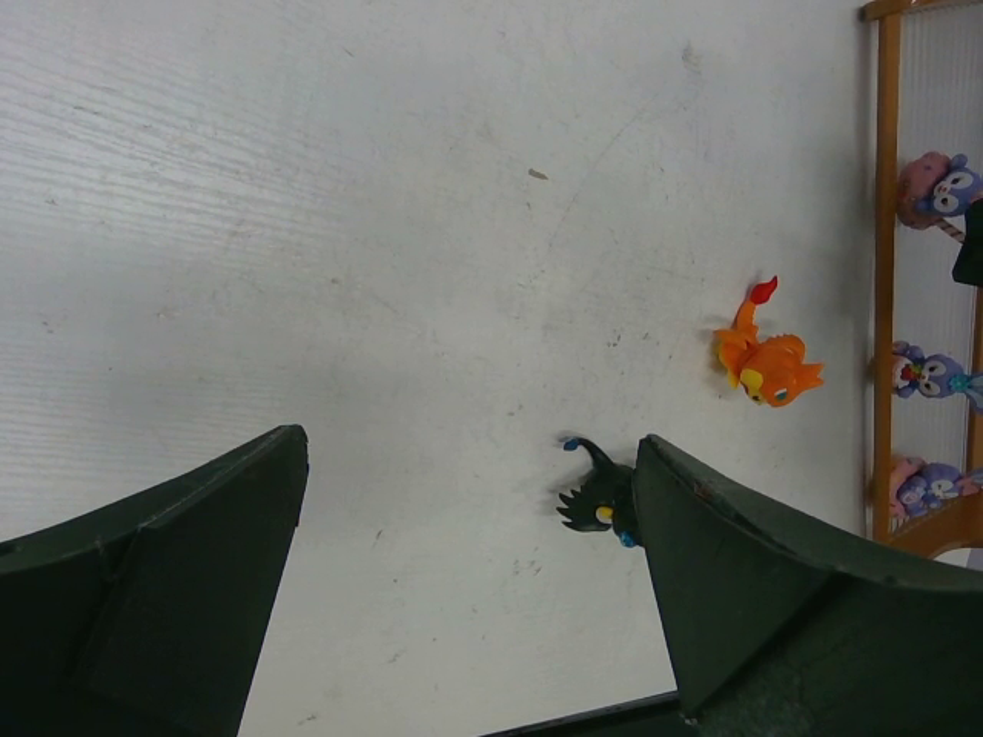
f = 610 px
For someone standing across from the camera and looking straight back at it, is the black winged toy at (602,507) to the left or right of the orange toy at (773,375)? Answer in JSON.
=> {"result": "right"}
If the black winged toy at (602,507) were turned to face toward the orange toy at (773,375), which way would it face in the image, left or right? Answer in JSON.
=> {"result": "right"}
